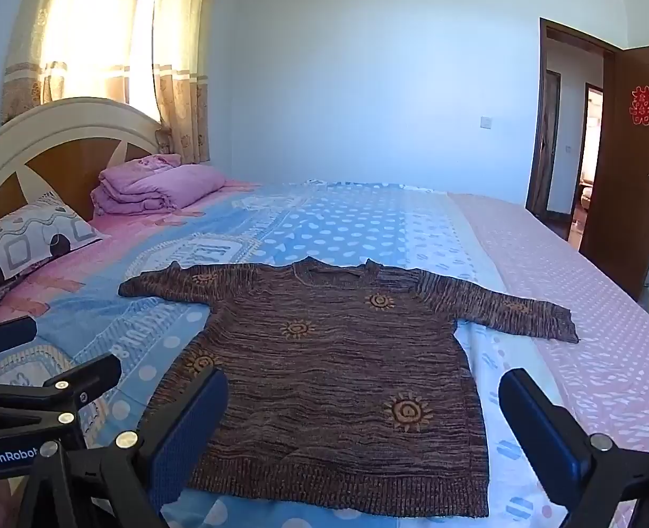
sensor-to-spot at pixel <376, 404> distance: 35 cm
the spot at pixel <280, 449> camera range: 29 cm
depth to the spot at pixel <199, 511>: 23 cm
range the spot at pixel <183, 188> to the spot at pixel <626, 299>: 155 cm
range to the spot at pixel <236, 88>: 240 cm
